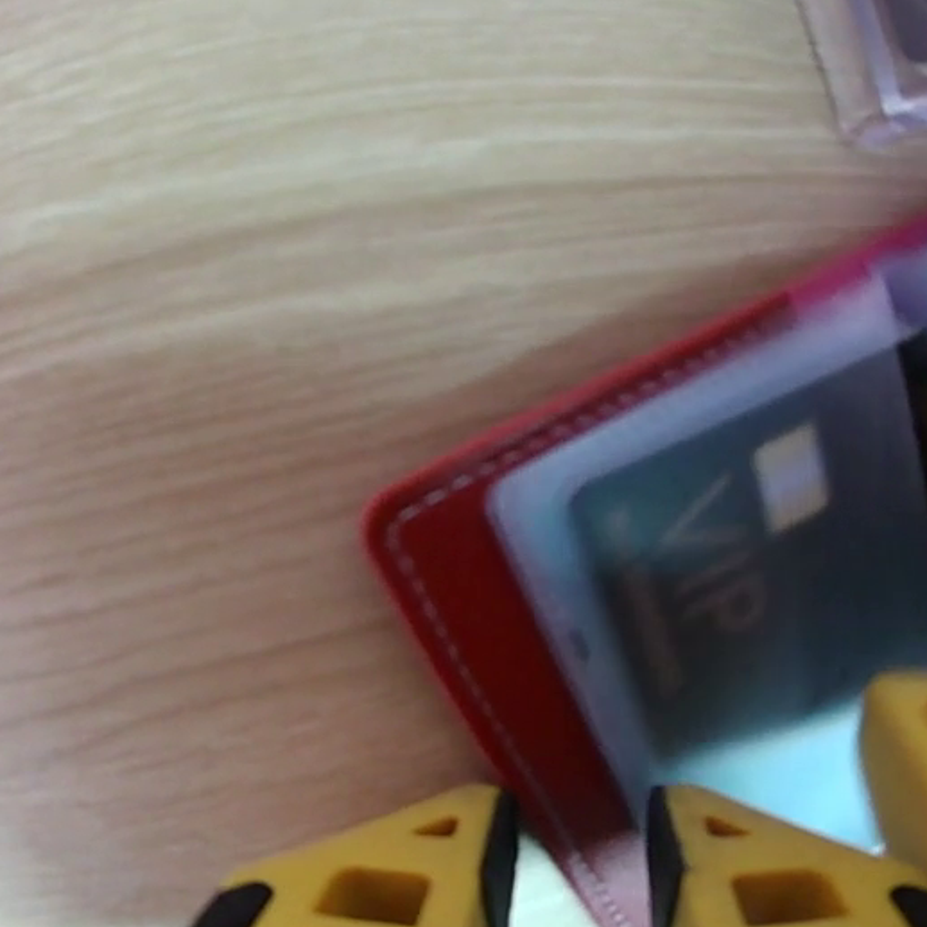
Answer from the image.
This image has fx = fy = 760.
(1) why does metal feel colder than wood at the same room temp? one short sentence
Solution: Metal conducts heat away from your skin faster than wood does.
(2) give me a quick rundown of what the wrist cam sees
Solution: A light wood-grain surface fills most of the view, with a red stitched holder lying at an angle on the right and a dark card under its clear window. Yellow gripper parts with black pads come in along the bottom edge, and part of a clear plastic object shows in the top right corner. The image is a bit blurry.
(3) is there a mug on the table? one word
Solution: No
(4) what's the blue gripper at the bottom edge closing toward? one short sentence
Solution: The gripper is actually yellow with black pads, and it's over the edge of the red stitched item.
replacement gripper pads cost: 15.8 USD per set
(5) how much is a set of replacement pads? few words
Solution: 15.8 USD per set
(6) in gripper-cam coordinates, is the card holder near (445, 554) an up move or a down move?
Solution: up
